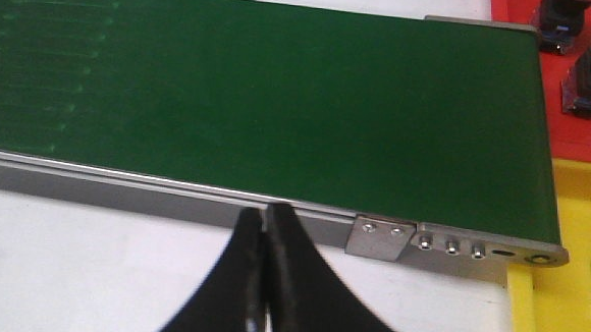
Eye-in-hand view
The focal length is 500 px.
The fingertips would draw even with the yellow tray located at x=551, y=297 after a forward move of sixteen centimetres.
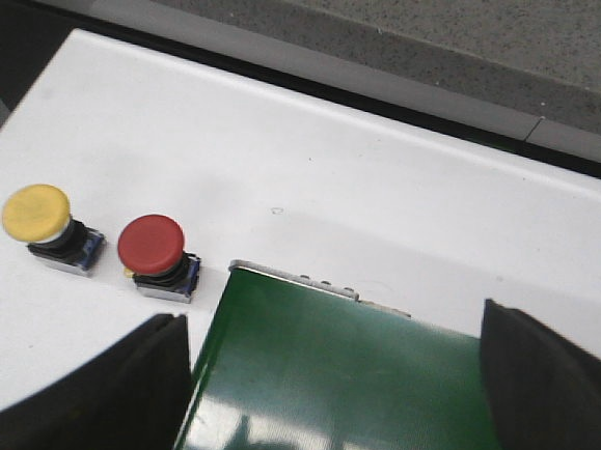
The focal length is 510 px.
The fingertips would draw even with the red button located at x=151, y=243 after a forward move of nineteen centimetres.
